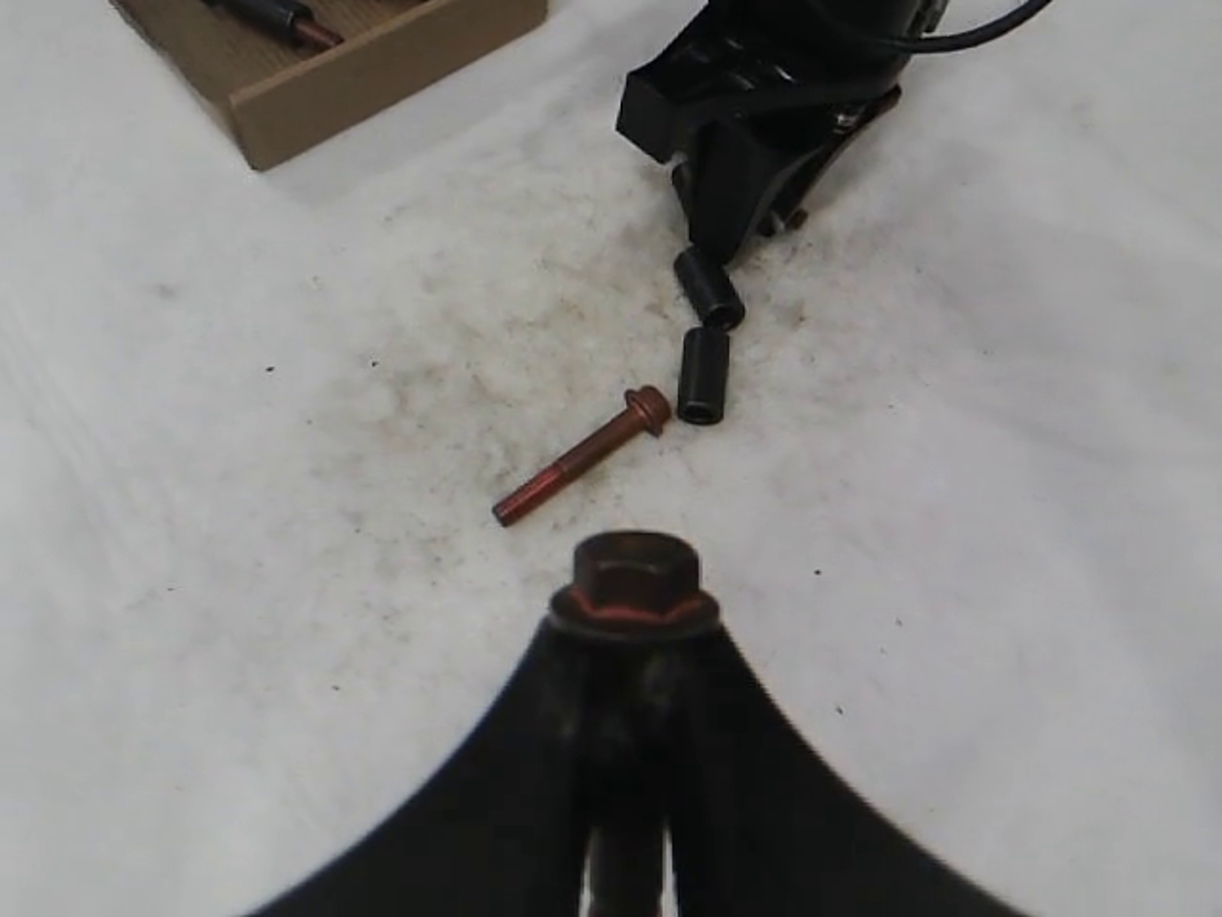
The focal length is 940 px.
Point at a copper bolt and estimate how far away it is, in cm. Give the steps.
Pixel: (646, 411)
Edge pixels: (519, 520), (663, 395)
Span in the image = √((663 − 519)² + (520 − 395)²) = 191 px
Actual span ≈ 6.9 cm
Depth = focal length × actual span ÷ span in the image = 940 × 6.9 ÷ 191 = 34.0 cm
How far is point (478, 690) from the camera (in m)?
0.307
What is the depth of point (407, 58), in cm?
39.2
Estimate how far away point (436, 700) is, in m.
0.305
